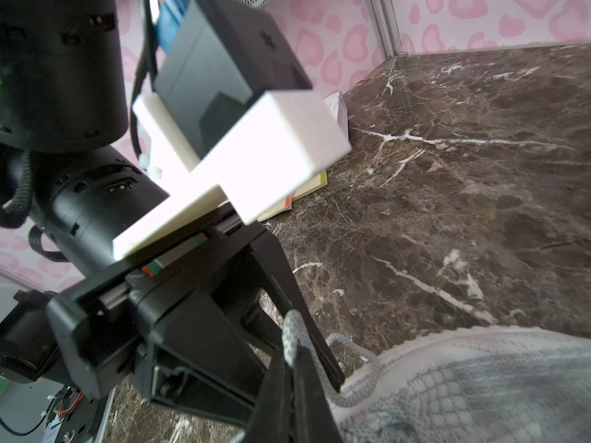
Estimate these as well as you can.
Q: is the surface at [126, 233] behind the surface at [202, 87] depth-wise
Answer yes or no.
A: Yes.
Q: If I'm looking through this camera, how far away is the surface at [290, 232] (cm)? Roughly is fine.
A: Roughly 35 cm.
Q: Of the surface at [184, 27] and the surface at [33, 366], which has the smaller depth?
A: The surface at [184, 27].
Q: The surface at [574, 311] closer than 10 cm to the lens? Answer yes or no.
A: No.
